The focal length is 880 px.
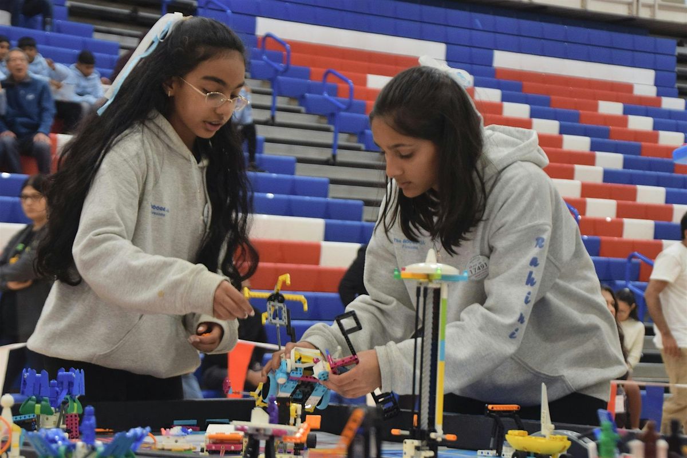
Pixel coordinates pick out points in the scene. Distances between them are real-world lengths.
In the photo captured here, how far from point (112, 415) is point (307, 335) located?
16.2 inches

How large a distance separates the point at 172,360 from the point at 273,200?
15.3ft

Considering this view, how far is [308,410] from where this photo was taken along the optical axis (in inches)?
65.8

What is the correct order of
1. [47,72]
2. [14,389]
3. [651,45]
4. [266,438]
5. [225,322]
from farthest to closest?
[651,45] > [47,72] > [14,389] > [225,322] > [266,438]

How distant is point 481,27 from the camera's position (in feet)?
37.8

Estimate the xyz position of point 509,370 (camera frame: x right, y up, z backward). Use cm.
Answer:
(32, -27, -169)

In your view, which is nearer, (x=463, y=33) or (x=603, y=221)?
(x=603, y=221)

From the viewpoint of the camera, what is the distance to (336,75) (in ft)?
27.7

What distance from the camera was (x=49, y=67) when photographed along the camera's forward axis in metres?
6.79

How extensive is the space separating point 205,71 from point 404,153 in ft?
1.64

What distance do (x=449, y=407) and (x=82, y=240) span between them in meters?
0.83

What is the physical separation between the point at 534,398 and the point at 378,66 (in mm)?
8729

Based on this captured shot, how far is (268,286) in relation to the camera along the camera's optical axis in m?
5.74

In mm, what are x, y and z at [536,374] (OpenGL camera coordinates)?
(371, -278, -1680)

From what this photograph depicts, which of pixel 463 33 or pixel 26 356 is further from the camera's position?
pixel 463 33

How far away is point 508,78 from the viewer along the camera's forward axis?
11.2 meters

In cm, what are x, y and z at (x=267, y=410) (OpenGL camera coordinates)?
(-13, -31, -152)

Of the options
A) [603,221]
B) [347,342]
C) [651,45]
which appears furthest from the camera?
[651,45]

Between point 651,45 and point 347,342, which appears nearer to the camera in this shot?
point 347,342

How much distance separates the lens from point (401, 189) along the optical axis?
1.74m

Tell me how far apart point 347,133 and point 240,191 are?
6.65 meters

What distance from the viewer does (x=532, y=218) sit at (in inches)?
63.5

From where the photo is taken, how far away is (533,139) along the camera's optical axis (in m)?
1.75
